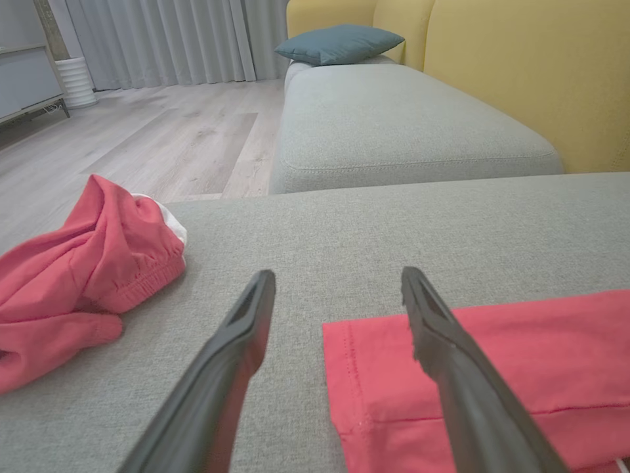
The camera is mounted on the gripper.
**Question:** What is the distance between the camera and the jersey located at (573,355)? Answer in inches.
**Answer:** 6.4 inches

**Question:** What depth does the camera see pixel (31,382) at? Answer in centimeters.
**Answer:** 20.6 centimeters

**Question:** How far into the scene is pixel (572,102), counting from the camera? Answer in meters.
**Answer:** 0.590 meters

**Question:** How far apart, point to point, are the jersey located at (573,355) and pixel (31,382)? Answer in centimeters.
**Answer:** 33.2 centimeters

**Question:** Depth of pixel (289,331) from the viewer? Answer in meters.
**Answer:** 0.215 meters

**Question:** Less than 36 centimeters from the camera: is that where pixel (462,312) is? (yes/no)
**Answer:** yes

